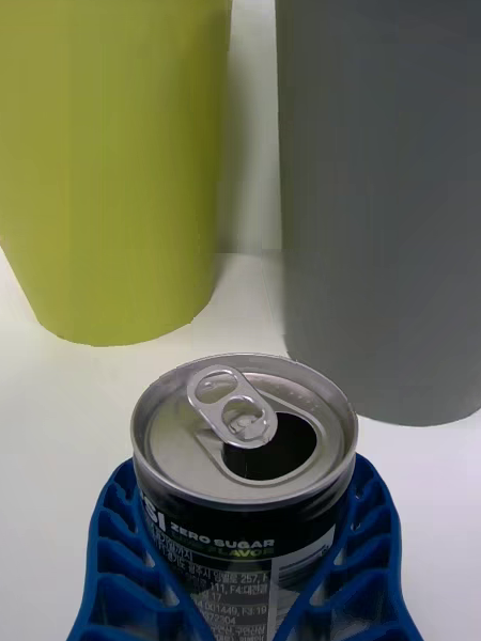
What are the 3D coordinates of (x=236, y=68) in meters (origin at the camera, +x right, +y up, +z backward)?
(-0.003, 0.203, -0.336)

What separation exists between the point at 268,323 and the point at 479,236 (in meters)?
0.189

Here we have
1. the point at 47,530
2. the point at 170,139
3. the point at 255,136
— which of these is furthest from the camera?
the point at 255,136

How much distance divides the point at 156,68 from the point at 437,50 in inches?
5.40

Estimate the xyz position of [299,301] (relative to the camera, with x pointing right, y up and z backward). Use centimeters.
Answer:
(3.7, 1.2, -26.2)

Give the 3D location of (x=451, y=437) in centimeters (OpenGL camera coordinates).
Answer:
(13.0, -7.2, -25.6)

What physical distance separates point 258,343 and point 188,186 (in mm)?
126

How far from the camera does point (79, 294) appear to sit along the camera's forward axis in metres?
0.289

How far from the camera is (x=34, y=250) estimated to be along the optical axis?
26.9cm

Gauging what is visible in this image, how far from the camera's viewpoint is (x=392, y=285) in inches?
7.99

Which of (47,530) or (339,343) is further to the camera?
(339,343)

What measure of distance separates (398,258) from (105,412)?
0.643 feet

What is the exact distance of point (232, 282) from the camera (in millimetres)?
392

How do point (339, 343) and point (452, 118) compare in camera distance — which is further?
point (339, 343)

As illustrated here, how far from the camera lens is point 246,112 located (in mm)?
352

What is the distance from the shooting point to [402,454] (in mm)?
246

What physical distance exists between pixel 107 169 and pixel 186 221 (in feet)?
0.214

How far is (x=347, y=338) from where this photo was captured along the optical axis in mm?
239

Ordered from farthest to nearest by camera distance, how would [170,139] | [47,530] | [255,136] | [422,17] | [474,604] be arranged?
[255,136]
[170,139]
[47,530]
[474,604]
[422,17]

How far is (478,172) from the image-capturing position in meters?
0.156

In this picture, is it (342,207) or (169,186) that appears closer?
(342,207)

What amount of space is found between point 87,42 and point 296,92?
0.098 metres

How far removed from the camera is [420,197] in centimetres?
17.0
